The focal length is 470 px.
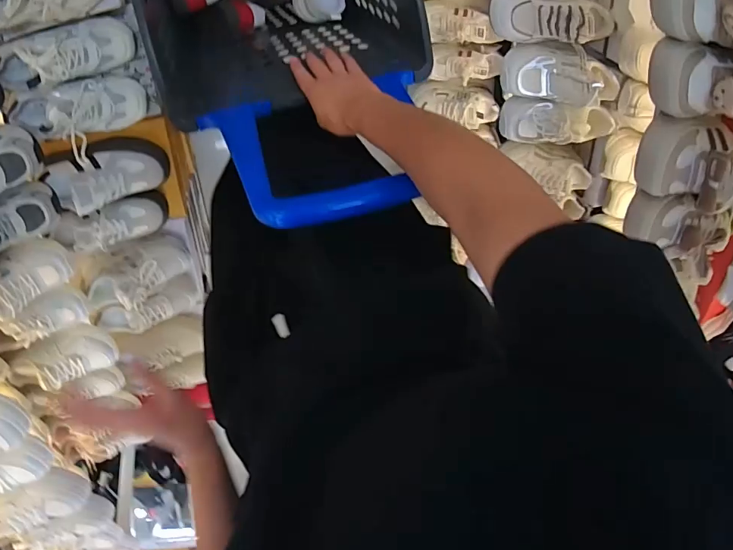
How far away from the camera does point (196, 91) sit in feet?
1.959

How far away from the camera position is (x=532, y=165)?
80.6 cm

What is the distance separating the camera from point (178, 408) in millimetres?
433

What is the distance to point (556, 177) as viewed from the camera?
822mm

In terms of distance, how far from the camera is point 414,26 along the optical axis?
61.2 cm

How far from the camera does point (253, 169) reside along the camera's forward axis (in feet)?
1.642

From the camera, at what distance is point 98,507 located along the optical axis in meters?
0.628

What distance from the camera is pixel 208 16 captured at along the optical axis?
739 millimetres

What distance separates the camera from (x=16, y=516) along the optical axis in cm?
50.7
